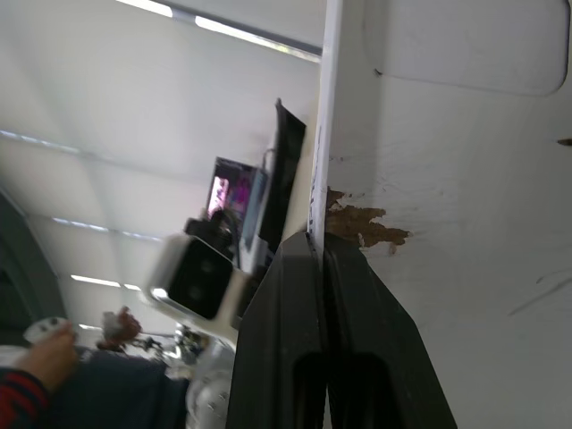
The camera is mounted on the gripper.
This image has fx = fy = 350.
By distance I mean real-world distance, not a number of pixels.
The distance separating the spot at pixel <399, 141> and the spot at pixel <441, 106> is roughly 2 centimeters.
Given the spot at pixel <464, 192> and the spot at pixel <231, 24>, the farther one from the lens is the spot at pixel <231, 24>.
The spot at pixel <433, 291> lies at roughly 11 centimeters from the camera.
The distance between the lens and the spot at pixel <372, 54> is 12 centimeters.
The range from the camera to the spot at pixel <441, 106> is 12 centimeters.
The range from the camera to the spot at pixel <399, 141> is 12 centimeters.
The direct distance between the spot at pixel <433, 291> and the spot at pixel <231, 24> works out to 108 centimeters.
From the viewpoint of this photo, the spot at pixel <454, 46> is 12 centimeters away.
